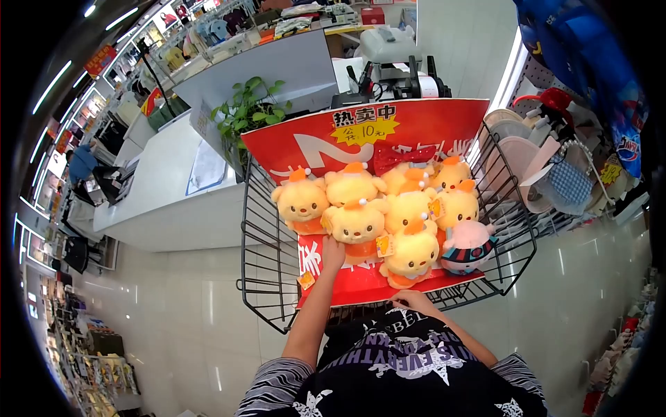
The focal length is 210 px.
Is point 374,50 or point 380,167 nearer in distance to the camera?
point 380,167

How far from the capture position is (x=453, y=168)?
54.4 cm

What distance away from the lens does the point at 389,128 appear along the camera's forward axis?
1.429 ft

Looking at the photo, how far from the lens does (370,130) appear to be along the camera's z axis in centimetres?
44.1

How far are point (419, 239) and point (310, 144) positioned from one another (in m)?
0.33

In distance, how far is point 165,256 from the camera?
5.137 feet

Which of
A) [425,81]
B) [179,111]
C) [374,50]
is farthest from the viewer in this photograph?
[179,111]

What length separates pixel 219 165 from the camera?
0.72m

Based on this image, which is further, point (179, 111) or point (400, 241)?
point (179, 111)

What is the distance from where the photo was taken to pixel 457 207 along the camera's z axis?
1.672ft

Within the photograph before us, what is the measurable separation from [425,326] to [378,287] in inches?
13.54

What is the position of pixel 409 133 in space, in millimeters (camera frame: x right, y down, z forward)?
(218, -268, 608)

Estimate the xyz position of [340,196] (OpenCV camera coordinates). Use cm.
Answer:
(0.0, -5.7, 54.8)

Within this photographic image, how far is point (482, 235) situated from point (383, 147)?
33.6cm

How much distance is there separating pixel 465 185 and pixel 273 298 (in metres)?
1.56

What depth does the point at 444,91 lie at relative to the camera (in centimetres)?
44.5

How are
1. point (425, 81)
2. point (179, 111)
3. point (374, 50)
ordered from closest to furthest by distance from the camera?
point (425, 81), point (374, 50), point (179, 111)

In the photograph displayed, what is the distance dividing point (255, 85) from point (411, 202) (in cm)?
54.4

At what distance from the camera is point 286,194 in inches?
22.09

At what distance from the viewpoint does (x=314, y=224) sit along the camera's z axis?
0.64 m

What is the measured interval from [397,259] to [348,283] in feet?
0.71

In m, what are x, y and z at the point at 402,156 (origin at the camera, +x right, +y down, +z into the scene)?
(0.159, -0.161, 0.520)
